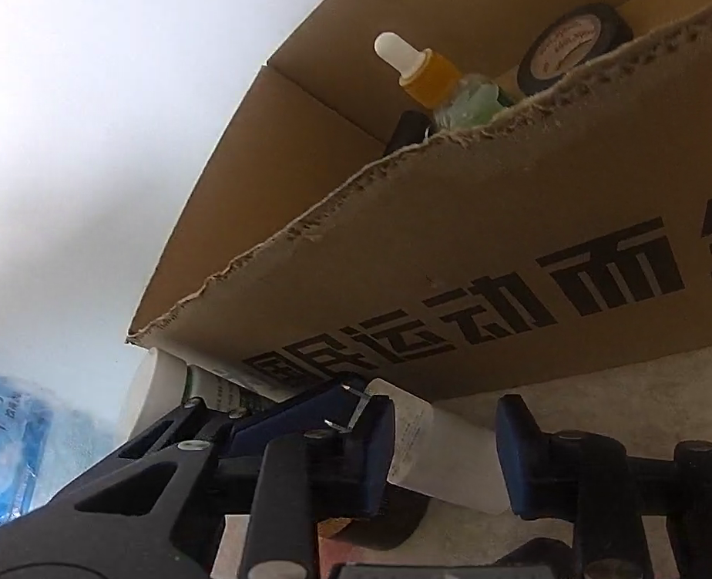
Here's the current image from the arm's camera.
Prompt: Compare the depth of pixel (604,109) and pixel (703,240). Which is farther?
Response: Pixel (703,240) is farther.

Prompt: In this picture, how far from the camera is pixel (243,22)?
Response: Pixel (243,22) sits about 104.5 centimetres away.

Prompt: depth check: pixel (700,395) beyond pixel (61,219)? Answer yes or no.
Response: No

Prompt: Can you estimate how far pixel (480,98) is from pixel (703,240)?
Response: About 13.1 centimetres, straight-line.

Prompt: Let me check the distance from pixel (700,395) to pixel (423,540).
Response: Close to 11.7 centimetres.

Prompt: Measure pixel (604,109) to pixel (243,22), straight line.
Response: Somewhere around 111.9 centimetres.

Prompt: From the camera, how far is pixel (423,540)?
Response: It's roughly 20.5 centimetres from the lens.

